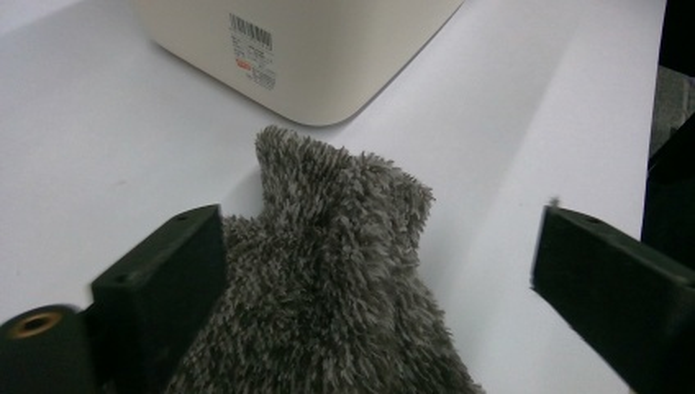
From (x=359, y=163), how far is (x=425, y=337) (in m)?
0.056

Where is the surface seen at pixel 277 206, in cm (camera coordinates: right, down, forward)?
(-2.8, 0.4, 14.2)

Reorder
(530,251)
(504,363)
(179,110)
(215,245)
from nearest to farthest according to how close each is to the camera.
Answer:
(215,245), (504,363), (530,251), (179,110)

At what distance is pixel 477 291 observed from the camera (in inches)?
6.78

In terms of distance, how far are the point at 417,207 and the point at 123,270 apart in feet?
0.355

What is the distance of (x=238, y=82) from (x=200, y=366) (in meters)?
0.161

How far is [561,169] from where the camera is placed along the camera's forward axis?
220 millimetres

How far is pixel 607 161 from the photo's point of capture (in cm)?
22.8

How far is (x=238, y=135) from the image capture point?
211 mm

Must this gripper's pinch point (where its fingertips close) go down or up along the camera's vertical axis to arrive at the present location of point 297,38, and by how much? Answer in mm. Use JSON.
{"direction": "up", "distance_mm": 77}

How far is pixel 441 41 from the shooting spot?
0.925 ft

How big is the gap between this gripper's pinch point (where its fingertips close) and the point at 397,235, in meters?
0.010

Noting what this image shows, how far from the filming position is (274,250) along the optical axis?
0.122 m

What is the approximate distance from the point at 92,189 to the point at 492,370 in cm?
21.2

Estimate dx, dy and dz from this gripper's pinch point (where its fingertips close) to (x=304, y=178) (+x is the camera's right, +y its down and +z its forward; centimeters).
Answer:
(-2.7, -1.5, 3.0)

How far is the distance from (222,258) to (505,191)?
173 millimetres

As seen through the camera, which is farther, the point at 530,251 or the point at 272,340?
the point at 530,251

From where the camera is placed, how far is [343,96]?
19.2cm

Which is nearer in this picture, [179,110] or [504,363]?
[504,363]

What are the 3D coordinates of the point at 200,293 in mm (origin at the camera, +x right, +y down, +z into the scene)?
(-32, 21, 77)

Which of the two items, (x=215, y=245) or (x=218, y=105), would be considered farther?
(x=218, y=105)

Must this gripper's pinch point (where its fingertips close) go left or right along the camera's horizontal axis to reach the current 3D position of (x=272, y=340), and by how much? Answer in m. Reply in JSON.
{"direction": "left", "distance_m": 0.031}

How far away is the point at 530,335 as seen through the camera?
16.3cm

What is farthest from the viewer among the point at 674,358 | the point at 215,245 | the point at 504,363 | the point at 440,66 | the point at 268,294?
the point at 440,66

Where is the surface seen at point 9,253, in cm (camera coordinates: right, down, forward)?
(-15.5, 2.6, 16.1)

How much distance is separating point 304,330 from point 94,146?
174 mm

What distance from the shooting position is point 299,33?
0.503ft
